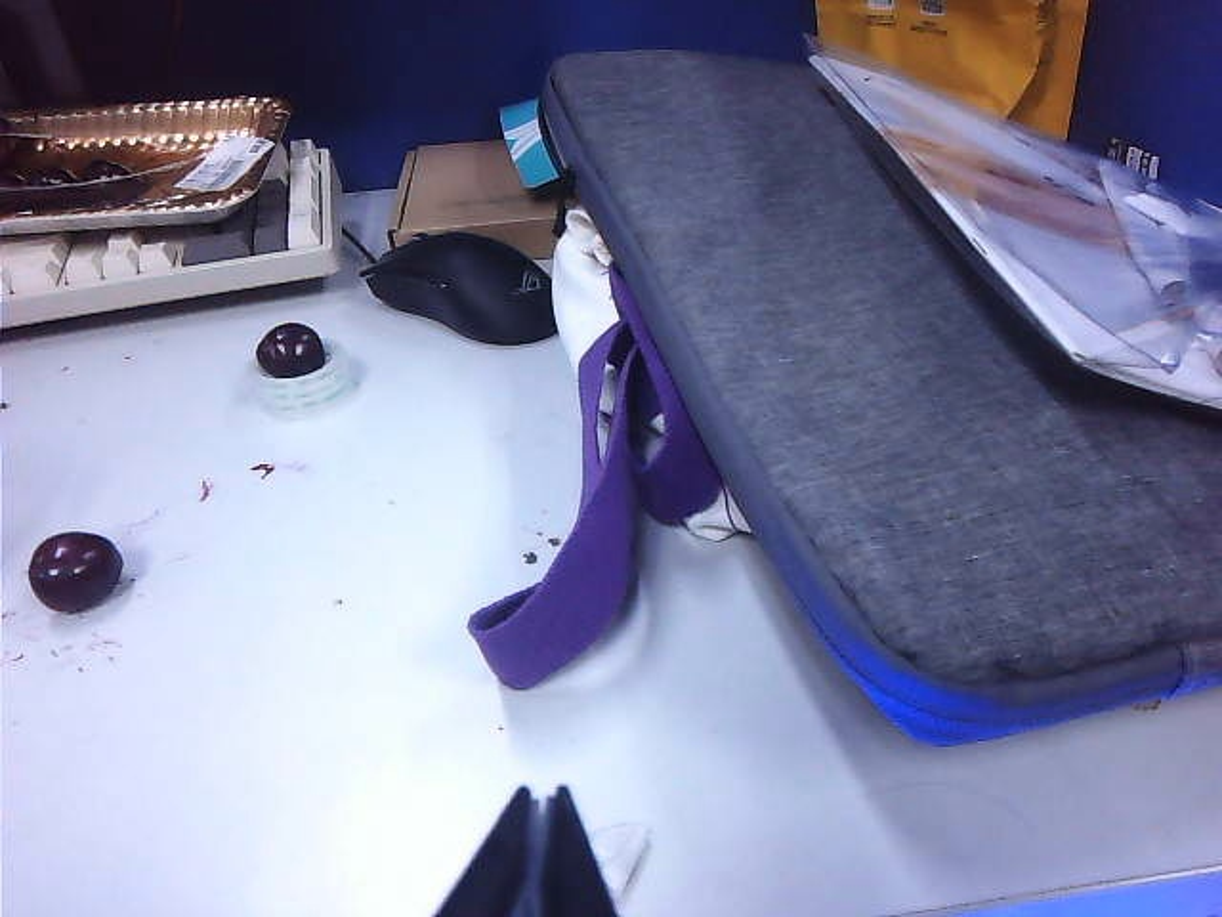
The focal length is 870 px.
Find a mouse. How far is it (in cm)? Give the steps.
Pixel: (463, 287)
Endpoints: (449, 326), (484, 238)
Span in pixels = √((484 − 449)² + (326 − 238)²) = 95 px
Actual span ≈ 5.4 cm
Depth = focal length × actual span / span in pixels = 870 × 5.4 / 95 = 49.5 cm
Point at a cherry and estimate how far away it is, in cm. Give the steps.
Pixel: (75, 570)
Endpoints: (67, 534), (86, 610)
Span in pixels = √((86 − 67)² + (610 − 534)²) = 78 px
Actual span ≈ 2.8 cm
Depth = focal length × actual span / span in pixels = 870 × 2.8 / 78 = 31.2 cm
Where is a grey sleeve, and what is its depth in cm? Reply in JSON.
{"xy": [860, 344], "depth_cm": 29.7}
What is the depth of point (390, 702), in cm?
27.4
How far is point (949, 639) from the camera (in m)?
0.205
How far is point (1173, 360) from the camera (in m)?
0.270
